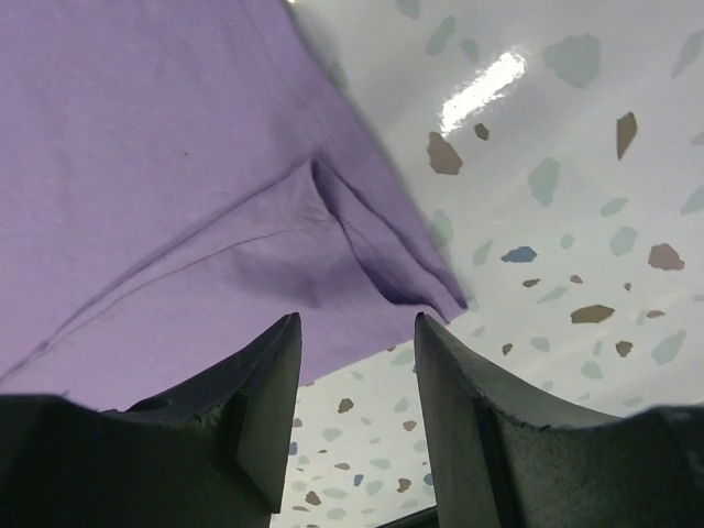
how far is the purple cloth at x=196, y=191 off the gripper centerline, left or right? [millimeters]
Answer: Around 73 mm left.
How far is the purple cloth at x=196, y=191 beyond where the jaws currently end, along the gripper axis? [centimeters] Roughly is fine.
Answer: 7 cm.
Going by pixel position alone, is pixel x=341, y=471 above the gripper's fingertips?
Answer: No.
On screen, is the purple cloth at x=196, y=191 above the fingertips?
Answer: Yes.
